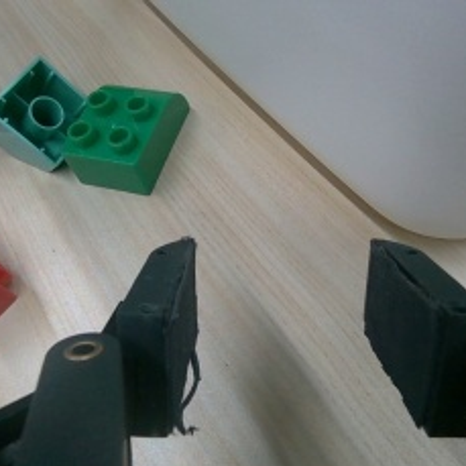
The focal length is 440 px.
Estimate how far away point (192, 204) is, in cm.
16.8
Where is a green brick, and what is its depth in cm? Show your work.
Location: (123, 135)
Endpoints: (70, 127), (172, 146)
Apparent size = sqrt((172 - 70)**2 + (146 - 127)**2) = 104 px
Real size ~ 3.8 cm
Depth = focal length * real size / apparent size = 440 * 3.8 / 104 = 16.1 cm
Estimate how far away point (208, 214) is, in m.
0.164
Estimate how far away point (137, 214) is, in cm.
16.8
